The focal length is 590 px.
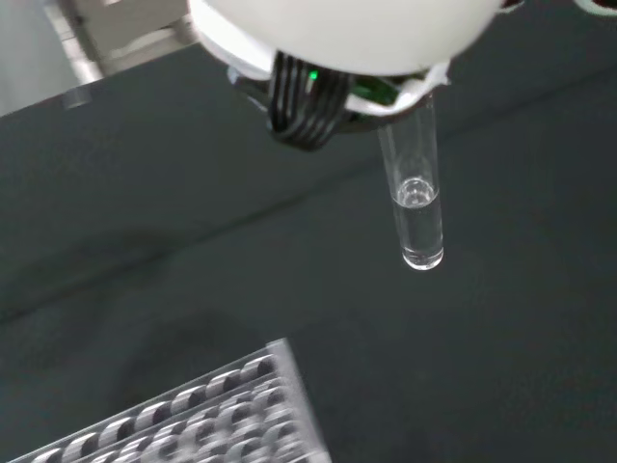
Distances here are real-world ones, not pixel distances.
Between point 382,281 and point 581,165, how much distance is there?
0.738 ft

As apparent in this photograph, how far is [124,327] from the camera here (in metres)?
0.52

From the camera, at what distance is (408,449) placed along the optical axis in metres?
0.42

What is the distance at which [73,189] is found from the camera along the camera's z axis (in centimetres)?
64.9

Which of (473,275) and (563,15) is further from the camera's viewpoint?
(563,15)

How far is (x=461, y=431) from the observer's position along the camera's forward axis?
0.42 m

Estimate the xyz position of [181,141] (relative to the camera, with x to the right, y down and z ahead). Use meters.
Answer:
(-0.148, -0.104, 0.673)

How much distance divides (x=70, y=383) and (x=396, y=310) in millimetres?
279

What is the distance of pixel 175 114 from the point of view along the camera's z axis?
2.317ft

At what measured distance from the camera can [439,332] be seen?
473mm

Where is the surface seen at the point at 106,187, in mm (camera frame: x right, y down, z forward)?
(-222, -49, 643)

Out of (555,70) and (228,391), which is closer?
(228,391)

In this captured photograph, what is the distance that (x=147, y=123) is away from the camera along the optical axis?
2.306ft

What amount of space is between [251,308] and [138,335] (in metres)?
0.10

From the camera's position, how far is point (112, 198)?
0.63 m

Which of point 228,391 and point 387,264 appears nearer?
point 228,391

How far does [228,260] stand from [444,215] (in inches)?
8.14

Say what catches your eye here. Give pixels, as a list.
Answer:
- clear test tube (416, 207)
